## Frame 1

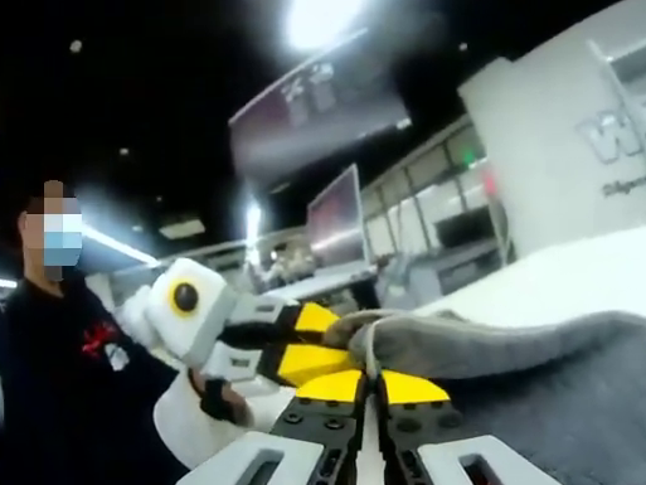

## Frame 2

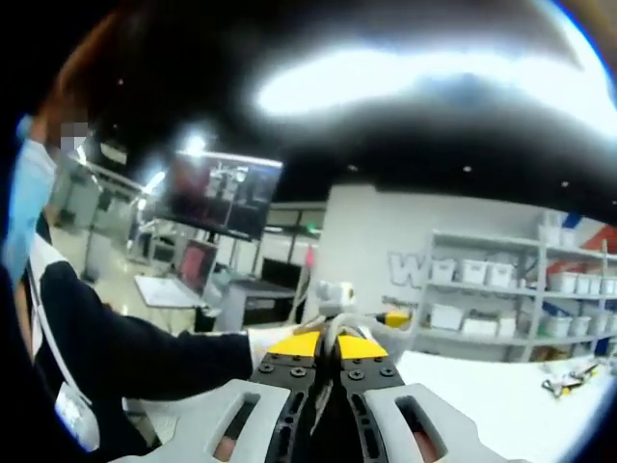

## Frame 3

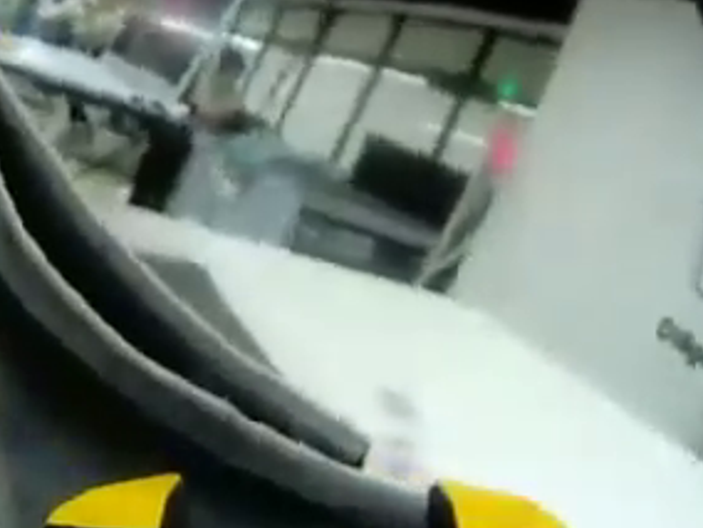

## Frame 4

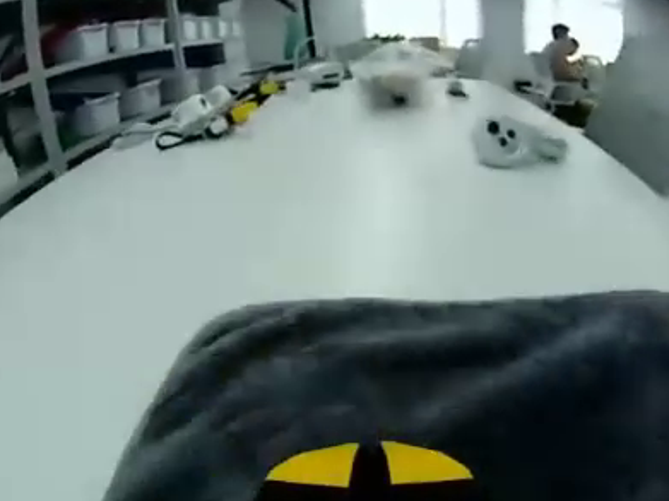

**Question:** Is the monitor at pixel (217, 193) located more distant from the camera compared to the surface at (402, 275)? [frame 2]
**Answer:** No.

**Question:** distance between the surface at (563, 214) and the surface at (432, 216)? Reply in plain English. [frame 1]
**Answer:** Going straight from the surface at (563, 214) to the surface at (432, 216) covers 8.0 ft.

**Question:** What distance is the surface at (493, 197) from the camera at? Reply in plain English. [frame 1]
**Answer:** The distance between the lens and the surface at (493, 197) is 7.6 ft.

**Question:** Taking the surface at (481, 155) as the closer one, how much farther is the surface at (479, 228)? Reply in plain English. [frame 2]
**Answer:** Depth-wise, the surface at (479, 228) exceeds the surface at (481, 155) by 1.5 ft.

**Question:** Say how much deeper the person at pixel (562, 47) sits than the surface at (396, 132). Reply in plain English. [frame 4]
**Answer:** The depth offset of the person at pixel (562, 47) relative to the surface at (396, 132) is 8.1 ft.

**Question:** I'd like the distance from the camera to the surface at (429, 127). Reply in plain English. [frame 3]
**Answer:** Seen from the camera, the surface at (429, 127) lies at a depth of 13.5 ft.

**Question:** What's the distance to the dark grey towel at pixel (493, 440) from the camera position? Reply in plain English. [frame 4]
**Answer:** In camera coordinates, the dark grey towel at pixel (493, 440) has a depth of 0.4 ft.

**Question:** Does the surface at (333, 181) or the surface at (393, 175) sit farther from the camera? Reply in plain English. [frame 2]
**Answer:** Ranking the surface at (333, 181) and the surface at (393, 175) by depth, the farther comes out as the surface at (333, 181).

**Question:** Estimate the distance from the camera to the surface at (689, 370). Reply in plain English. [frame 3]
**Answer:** Along the camera's viewing axis, the surface at (689, 370) is 7.1 ft out.

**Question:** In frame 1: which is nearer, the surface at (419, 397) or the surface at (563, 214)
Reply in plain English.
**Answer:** Between the surface at (563, 214) and the surface at (419, 397), the nearer to the camera turns out to be the surface at (419, 397).

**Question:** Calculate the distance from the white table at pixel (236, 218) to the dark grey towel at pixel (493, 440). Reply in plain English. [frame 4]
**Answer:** The direct distance between the white table at pixel (236, 218) and the dark grey towel at pixel (493, 440) works out to 0.9 ft.

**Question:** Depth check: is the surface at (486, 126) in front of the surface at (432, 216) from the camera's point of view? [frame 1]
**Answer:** Yes.

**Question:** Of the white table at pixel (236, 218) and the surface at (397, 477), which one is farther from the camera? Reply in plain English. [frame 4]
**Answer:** Measured from the camera, the farther of the surface at (397, 477) and the white table at pixel (236, 218) is the white table at pixel (236, 218).

